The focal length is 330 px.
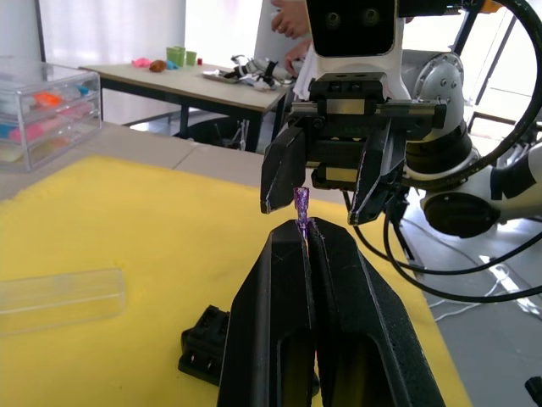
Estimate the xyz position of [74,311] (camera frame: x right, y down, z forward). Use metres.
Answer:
(-0.161, 0.091, 0.273)

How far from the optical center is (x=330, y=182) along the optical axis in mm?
189

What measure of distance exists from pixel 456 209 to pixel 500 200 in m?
0.04

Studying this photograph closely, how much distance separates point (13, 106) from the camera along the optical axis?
46.7 cm

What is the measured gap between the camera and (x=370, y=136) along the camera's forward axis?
144 millimetres

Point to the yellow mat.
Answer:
[127,229]

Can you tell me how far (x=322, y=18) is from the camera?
0.16 meters

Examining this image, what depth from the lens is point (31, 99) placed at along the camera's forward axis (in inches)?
19.66

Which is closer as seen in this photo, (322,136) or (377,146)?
(377,146)

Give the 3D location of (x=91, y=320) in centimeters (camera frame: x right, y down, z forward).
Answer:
(-14.5, 9.7, 26.9)

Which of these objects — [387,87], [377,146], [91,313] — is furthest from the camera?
[91,313]

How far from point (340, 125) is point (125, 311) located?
236 millimetres

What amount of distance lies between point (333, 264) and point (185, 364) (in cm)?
20.6

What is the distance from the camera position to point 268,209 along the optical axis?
13.5cm

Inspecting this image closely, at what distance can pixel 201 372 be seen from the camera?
0.23 meters

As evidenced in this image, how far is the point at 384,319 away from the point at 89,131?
0.76 meters

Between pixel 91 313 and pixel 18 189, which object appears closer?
pixel 91 313

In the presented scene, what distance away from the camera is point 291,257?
72 mm
